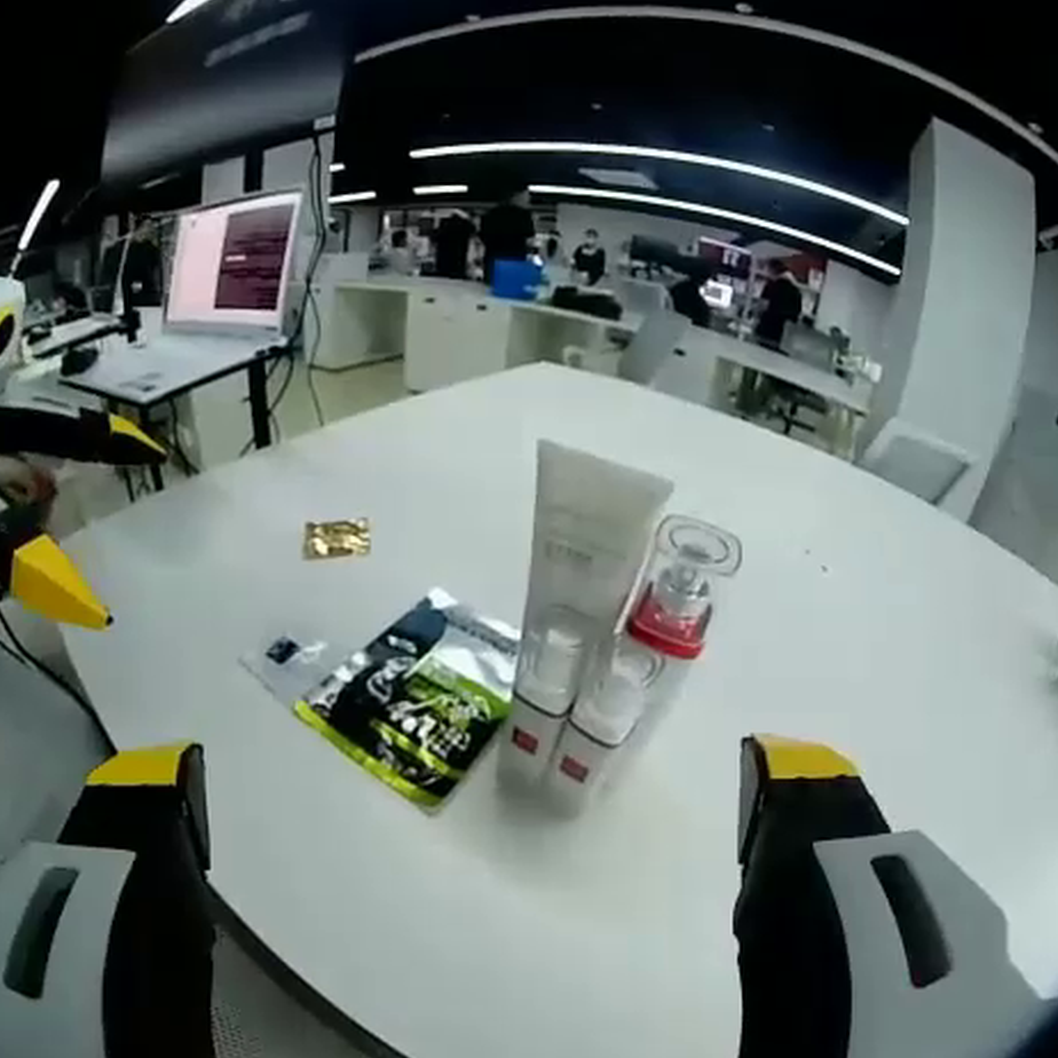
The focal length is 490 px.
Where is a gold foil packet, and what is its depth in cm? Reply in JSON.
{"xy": [335, 537], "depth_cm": 46.7}
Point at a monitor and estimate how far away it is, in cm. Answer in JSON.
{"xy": [234, 246], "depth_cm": 61.4}
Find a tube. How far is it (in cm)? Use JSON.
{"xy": [601, 507], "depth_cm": 20.1}
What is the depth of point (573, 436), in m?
0.758
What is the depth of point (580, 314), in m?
2.341
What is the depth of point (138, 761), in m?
0.081
